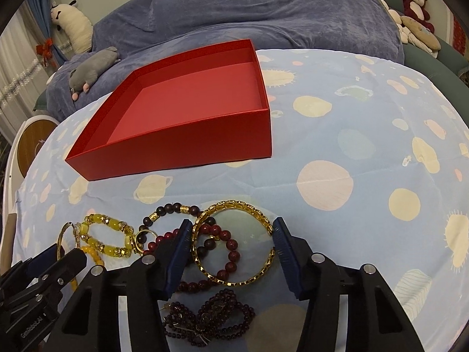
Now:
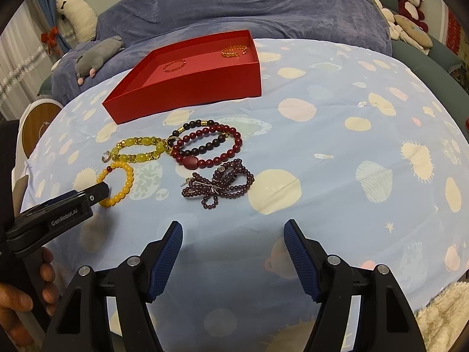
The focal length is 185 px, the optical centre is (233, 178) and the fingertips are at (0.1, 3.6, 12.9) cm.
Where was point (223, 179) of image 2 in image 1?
[212, 321]
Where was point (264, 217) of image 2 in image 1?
out of view
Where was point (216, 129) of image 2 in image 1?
[201, 231]
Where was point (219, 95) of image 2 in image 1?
[211, 156]
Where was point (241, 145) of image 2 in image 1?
[237, 262]
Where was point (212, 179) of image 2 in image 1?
[197, 318]
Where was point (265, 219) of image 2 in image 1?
out of view
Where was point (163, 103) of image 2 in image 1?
[137, 163]
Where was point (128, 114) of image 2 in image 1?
[97, 172]
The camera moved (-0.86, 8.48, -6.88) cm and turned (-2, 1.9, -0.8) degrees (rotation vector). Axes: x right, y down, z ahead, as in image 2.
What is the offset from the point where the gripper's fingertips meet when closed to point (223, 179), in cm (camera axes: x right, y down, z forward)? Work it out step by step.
Match in image 1: (212, 321)
Lens distortion: too large to triangulate
Estimated depth ~ 15.7 cm
Right of the camera = (x - centre x) * depth / focal length = (223 - 233) * 15.7 / 185 = -0.8 cm
Down from the camera = (y - centre y) * depth / focal length = (179 - 178) * 15.7 / 185 = 0.1 cm
From the fingertips = (right, down, depth) - fingertips = (-0.8, 0.1, 15.7) - (0.1, 3.6, 12.9) = (-0.9, -3.5, 2.8) cm
Is that point where the fingertips would close? no
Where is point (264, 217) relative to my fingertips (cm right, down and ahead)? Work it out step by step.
Match in image 1: out of view, so can't triangulate
Estimated depth ~ 14.0 cm
Right of the camera = (x - centre x) * depth / focal length = (264 - 233) * 14.0 / 185 = 2.3 cm
Down from the camera = (y - centre y) * depth / focal length = (217 - 178) * 14.0 / 185 = 3.0 cm
From the fingertips = (right, down, depth) - fingertips = (2.3, 3.0, 14.0) - (0.1, 3.6, 12.9) = (2.2, -0.6, 1.1) cm
Is that point where the fingertips would close? maybe
